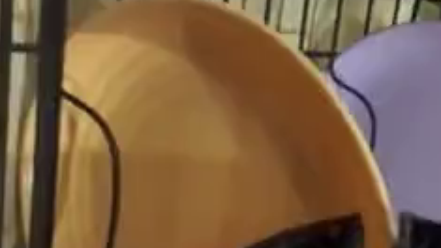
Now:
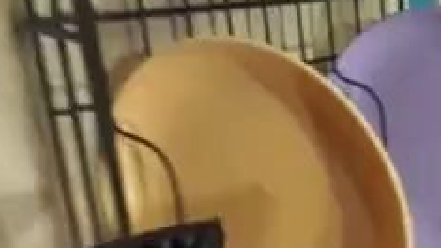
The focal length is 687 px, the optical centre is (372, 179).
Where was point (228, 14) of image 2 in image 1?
out of view
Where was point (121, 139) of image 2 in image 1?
[61, 101]
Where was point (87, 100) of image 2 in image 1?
[26, 38]
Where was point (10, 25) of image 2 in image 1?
out of view
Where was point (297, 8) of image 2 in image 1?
out of view
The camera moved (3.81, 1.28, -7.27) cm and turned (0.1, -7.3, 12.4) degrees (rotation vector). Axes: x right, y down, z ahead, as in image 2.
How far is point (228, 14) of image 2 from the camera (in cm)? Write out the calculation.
In image 1: out of view, so can't triangulate
Depth ≈ 40.5 cm
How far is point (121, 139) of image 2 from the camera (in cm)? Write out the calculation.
In image 1: (61, 101)
Lens distortion: small
Without the rotation = (61, 101) rotated by (-0.1, 7.3, -12.4) degrees = (152, 162)
Parallax in x = 152 − 121 = 31 px
Pixels from centre = 152 − 372 = -220 px
Depth = (focal length × move right − pixels from centre × move ahead) ÷ parallax = (687 × 3.81 − (-220) × (-7.27)) ÷ 31 = (2617.47 − 1599.4) ÷ 31 = 1018.07 ÷ 31 = 32.8 cm
